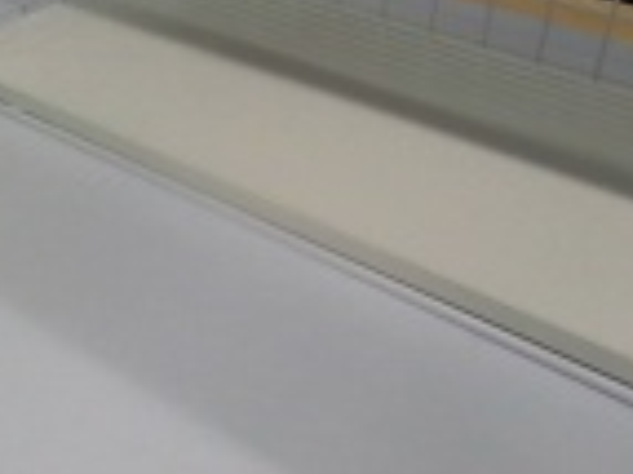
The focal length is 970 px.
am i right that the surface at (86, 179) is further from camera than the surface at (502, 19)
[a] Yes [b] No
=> [b]
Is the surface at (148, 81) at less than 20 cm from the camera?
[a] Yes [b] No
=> [b]
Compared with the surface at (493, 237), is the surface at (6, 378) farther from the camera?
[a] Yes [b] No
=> [b]
